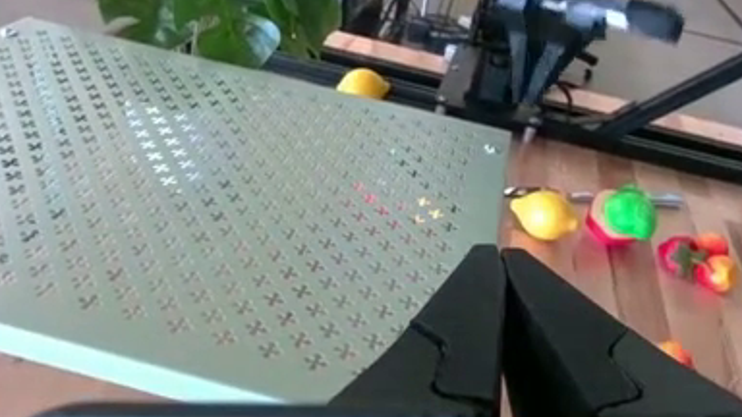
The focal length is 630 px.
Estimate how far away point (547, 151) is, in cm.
71.3
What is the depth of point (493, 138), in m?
0.372
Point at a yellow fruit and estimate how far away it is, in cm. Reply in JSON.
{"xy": [543, 211], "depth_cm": 54.6}
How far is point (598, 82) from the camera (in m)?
3.029
